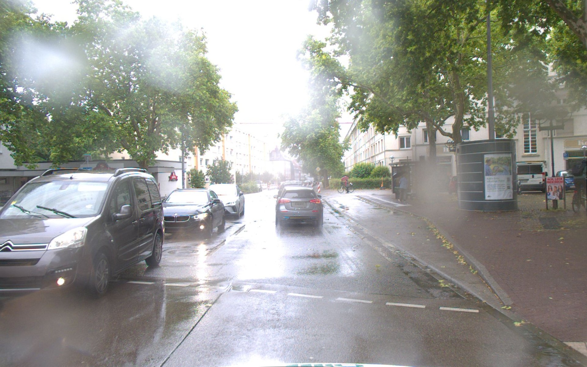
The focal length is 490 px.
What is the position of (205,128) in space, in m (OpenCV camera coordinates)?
(-8.11, -4.37, 43.31)

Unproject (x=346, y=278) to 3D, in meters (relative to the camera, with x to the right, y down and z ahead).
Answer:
(0.78, 1.51, 7.95)

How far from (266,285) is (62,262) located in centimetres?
280

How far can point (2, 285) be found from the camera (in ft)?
19.5

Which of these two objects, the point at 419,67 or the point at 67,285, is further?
the point at 419,67

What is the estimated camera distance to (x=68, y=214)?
6.29m

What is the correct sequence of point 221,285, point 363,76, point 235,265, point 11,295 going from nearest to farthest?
point 11,295 < point 221,285 < point 235,265 < point 363,76

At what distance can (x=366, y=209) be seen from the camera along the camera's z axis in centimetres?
2723

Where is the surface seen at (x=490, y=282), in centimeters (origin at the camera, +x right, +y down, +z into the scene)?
(286, 144, 733)

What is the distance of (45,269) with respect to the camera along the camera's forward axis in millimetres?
6057

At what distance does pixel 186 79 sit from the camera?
44189 mm

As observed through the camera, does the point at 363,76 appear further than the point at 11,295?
Yes

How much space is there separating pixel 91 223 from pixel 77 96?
50.4m

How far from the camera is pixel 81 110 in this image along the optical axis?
159 ft

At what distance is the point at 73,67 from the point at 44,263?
35201 millimetres

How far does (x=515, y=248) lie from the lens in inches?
388

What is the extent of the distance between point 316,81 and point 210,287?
2089 centimetres

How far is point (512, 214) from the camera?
17.6 metres

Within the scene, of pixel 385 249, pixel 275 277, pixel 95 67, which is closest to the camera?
pixel 275 277

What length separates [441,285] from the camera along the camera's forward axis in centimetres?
755

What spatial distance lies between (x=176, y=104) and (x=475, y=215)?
111ft

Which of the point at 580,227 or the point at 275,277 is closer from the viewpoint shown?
the point at 275,277

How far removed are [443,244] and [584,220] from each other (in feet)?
16.0
